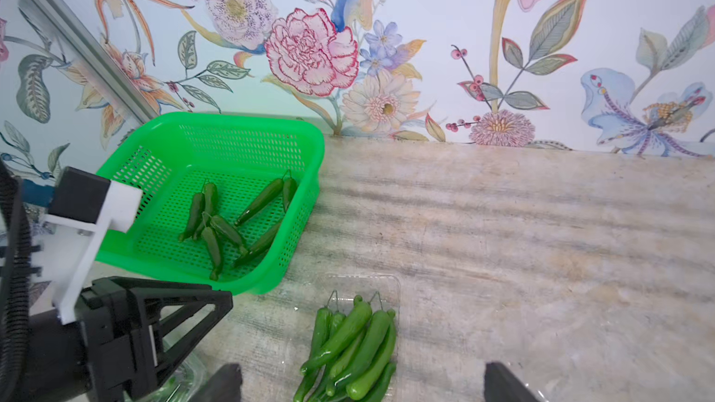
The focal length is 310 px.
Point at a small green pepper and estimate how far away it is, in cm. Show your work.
Location: (267, 195)
Opposite edges: (237, 226), (282, 180)
Size in the image = sqrt((282 - 237)^2 + (226 - 180)^2) = 64 px
True size ≈ 10.0 cm
Distance from the camera = focal length * true size / size in the image = 310 * 10.0 / 64 = 48.4 cm
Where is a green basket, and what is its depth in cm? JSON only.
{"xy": [183, 151], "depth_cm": 59.5}
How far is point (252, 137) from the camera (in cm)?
52.4
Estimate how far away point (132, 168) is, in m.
0.545
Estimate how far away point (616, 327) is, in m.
0.345
